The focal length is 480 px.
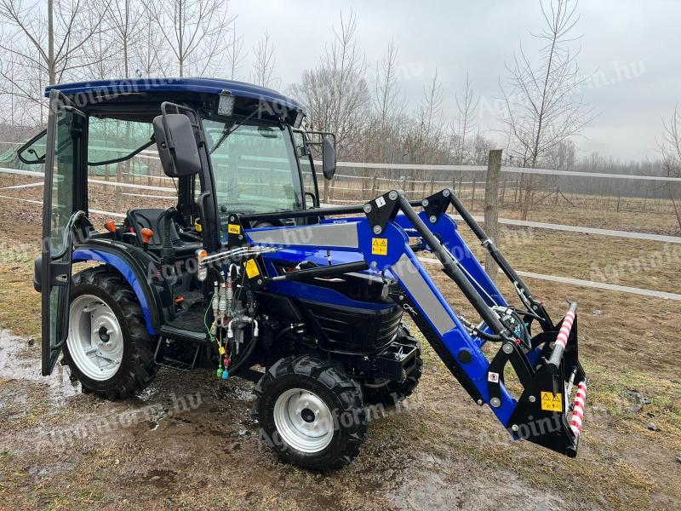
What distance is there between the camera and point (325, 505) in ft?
8.97

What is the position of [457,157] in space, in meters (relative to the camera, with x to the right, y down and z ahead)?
(4.29, -3.58, 17.55)

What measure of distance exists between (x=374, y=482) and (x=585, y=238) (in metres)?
12.7

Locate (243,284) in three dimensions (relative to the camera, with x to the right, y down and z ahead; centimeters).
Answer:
(-66, 20, 324)

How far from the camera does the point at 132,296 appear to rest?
12.0 feet

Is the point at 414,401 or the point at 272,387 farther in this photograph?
the point at 414,401

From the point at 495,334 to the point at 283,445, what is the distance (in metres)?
1.50

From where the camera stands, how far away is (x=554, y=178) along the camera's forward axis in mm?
12977

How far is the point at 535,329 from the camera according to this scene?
556cm

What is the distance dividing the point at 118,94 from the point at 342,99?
11.4m

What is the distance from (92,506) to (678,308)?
304 inches

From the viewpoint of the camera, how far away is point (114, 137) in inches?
159

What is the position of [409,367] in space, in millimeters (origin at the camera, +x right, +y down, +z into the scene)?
(512, 836, 3572)

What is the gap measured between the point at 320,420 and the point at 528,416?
1.24 meters

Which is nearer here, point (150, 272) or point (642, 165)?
point (150, 272)

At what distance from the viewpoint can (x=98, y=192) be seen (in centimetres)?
1456

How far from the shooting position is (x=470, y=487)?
296 centimetres

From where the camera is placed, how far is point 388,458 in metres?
3.20

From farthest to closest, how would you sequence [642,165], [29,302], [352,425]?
[642,165] → [29,302] → [352,425]

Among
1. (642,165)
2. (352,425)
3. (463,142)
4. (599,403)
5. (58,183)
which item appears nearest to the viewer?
(352,425)

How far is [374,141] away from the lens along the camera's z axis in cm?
1465

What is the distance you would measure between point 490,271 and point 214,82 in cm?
350

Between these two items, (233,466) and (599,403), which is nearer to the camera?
(233,466)
